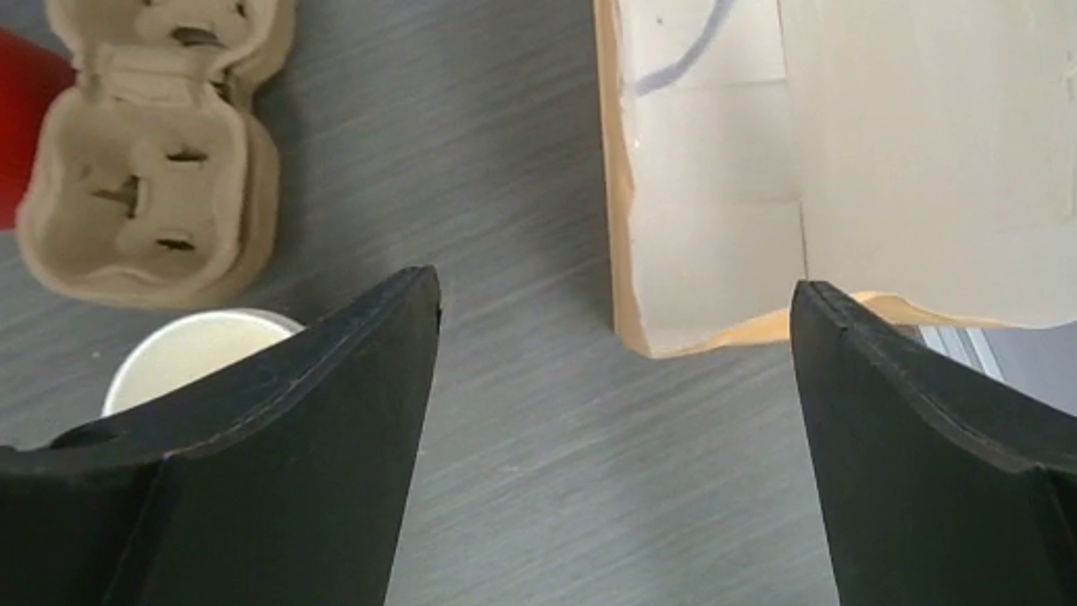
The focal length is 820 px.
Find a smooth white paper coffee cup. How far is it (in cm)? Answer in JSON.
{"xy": [198, 344], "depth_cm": 32.5}
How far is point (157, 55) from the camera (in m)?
0.380
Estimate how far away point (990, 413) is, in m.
0.083
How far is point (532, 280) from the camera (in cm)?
45.9
